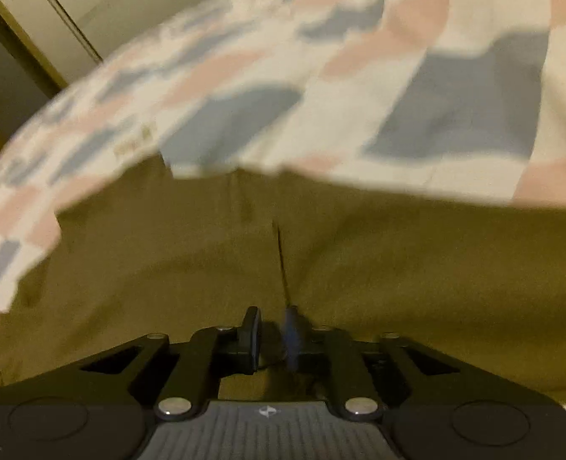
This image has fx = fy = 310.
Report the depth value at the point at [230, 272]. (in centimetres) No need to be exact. 20 cm
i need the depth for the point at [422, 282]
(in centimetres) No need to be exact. 15 cm
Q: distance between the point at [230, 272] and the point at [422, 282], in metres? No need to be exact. 0.12 m
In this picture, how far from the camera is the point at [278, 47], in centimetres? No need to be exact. 38 cm
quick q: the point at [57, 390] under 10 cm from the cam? yes
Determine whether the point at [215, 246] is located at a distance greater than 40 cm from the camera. no
